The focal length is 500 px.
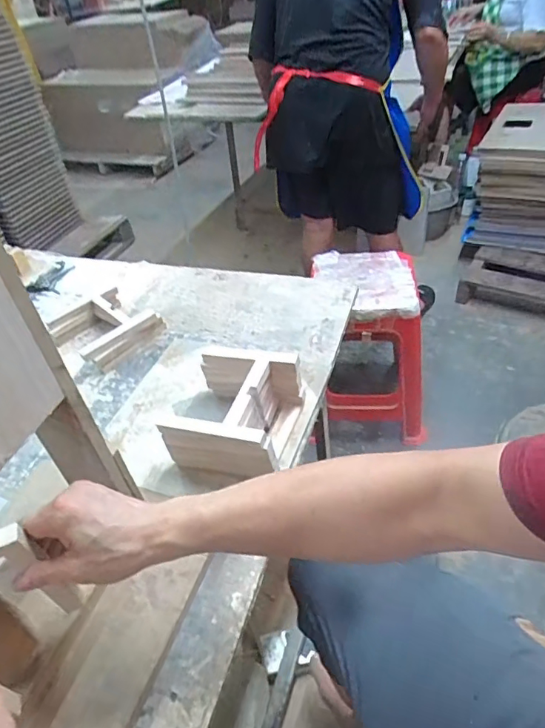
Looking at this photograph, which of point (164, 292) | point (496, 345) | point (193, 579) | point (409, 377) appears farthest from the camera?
point (496, 345)

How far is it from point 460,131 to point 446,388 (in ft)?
5.132

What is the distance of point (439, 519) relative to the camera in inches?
15.23

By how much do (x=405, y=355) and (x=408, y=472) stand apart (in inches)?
38.54

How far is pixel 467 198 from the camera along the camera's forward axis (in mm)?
2209

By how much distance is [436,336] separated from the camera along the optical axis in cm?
174.2

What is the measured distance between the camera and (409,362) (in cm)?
135.5

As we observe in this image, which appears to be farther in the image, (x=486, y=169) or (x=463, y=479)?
(x=486, y=169)

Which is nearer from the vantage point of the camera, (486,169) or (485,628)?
(485,628)

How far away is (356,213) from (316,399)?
1.051 m

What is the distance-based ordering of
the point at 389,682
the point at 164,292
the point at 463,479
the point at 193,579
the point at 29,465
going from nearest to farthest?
the point at 463,479 → the point at 389,682 → the point at 193,579 → the point at 29,465 → the point at 164,292

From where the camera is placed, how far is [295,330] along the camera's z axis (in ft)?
3.036

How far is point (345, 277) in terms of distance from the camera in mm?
1388

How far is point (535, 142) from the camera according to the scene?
76.06 inches

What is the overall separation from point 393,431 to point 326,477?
1081 millimetres

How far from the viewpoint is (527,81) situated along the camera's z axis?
2.143 m

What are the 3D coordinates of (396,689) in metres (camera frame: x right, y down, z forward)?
(0.128, 0.336, 0.521)

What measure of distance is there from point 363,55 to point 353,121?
170mm

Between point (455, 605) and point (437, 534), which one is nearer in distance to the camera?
point (437, 534)

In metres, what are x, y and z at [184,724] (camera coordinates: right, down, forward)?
(-0.087, 0.353, 0.494)

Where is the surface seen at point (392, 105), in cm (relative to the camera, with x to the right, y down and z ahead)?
(30.5, -65.7, 128.3)

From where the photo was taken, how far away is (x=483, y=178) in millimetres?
1823

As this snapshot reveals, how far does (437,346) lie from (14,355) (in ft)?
4.998
